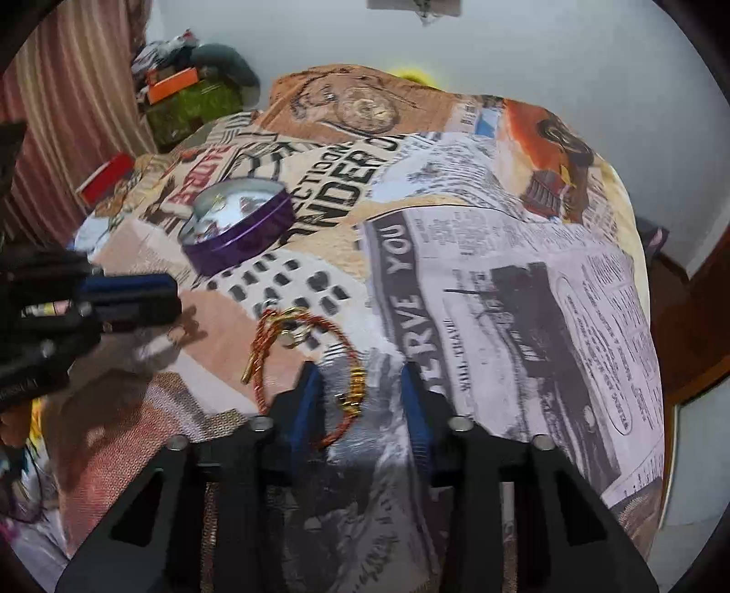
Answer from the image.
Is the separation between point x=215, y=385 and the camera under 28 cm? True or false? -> True.
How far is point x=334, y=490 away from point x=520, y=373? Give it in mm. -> 109
